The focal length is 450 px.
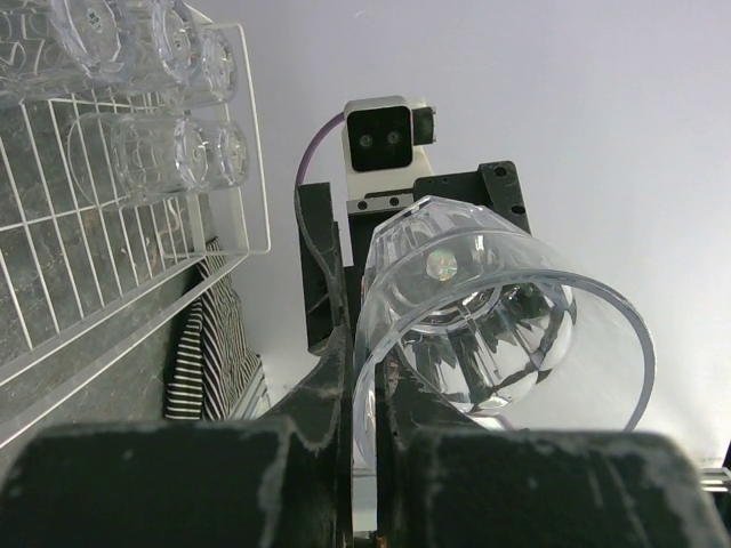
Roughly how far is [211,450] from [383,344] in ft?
0.300

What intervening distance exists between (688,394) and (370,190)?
2.847 feet

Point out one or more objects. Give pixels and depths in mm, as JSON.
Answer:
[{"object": "rack", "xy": [69, 285], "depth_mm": 398}]

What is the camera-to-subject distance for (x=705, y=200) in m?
0.698

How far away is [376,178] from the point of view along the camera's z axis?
0.967 ft

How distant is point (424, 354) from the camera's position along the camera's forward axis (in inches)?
6.51

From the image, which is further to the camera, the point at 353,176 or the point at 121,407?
the point at 121,407

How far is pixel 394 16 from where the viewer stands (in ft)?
2.066

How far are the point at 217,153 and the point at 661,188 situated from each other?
66.3 cm

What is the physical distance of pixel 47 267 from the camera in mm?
376

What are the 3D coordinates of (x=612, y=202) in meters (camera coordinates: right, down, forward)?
(0.385, -0.113, 0.709)

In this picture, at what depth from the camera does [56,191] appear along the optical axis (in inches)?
15.36

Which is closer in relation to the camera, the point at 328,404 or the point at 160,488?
the point at 160,488

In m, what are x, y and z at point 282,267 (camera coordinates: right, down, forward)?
(-0.161, -0.010, 0.798)

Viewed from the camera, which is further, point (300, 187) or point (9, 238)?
point (9, 238)

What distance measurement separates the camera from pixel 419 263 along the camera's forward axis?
138 millimetres

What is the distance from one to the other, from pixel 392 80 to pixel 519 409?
0.603 m

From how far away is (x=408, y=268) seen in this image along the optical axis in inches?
5.44
